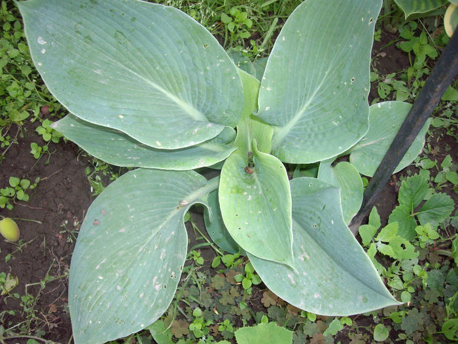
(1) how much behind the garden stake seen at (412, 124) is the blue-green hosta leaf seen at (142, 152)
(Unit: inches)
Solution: 4.8 inches.
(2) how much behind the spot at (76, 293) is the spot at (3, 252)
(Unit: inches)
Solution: 7.7 inches.
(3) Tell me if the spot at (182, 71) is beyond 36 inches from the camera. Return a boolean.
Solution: False
